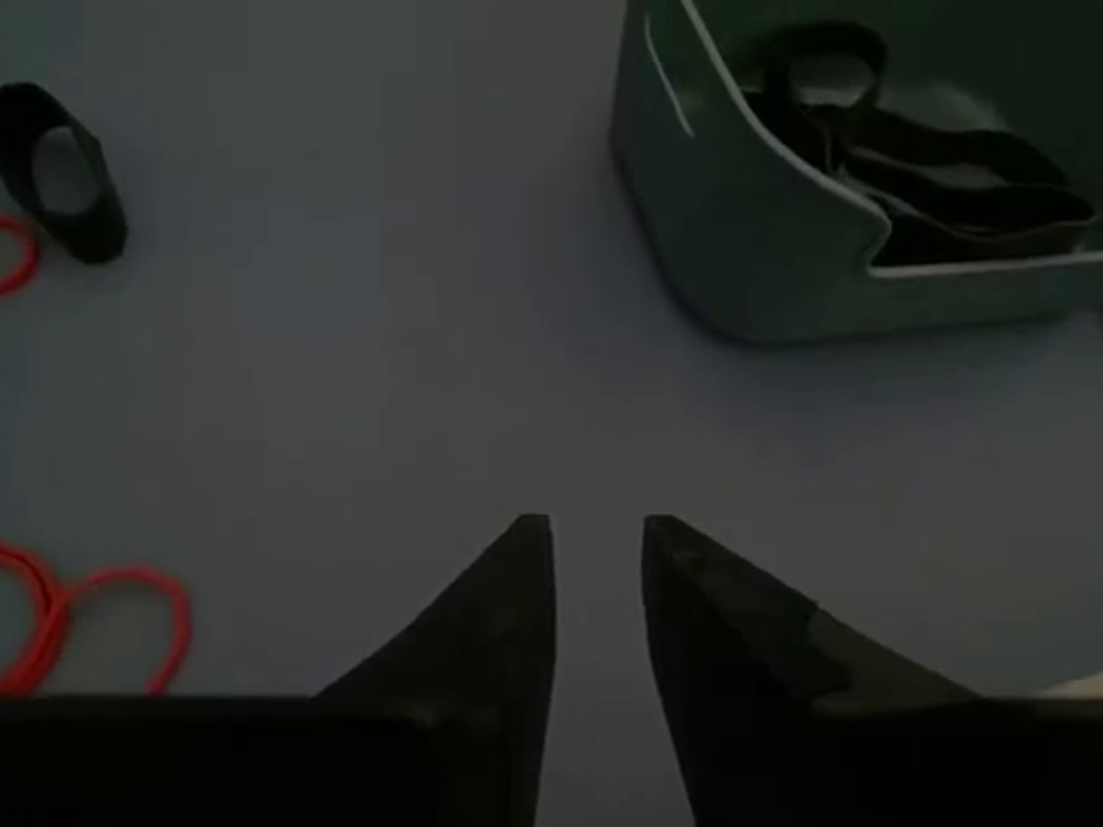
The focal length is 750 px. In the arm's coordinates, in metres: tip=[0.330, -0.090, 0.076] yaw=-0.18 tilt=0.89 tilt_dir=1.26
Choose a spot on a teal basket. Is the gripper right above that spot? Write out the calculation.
Teal basket: at (1028, 67)
Spot straight below the gripper: (521, 663)
Error right in the picture ≈ 0.202 m
Error up in the picture ≈ 0.233 m
Picture right, in the arm's axes = (cos(yaw), sin(yaw)) = (cos(-0.18), sin(-0.18)) = (0.984, -0.179)
Picture up, in the arm's axes = (-sin(yaw), cos(yaw)) = (0.179, 0.984)
Move = error right × picture right + error up × picture up = 0.202 × (0.984, -0.179) + 0.233 × (0.179, 0.984) = (0.240, 0.193) m
New position = tip + move = (0.330, -0.090) + (0.240, 0.193) = (0.570, 0.103) m
Length of the move = √(0.240² + 0.193²) = 0.308 m
Lined up (within 0.02 m)? 0.308 ≥ 0.02, so no
